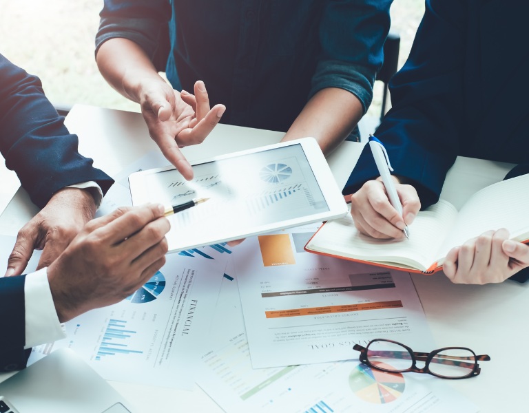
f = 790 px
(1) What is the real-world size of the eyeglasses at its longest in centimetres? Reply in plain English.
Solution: It's 13.2 cm long.
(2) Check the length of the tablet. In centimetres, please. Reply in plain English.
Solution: I'd say 22.6 cm.
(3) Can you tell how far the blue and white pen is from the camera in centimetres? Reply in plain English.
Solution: Roughly 86.9 cm from the viewpoint.
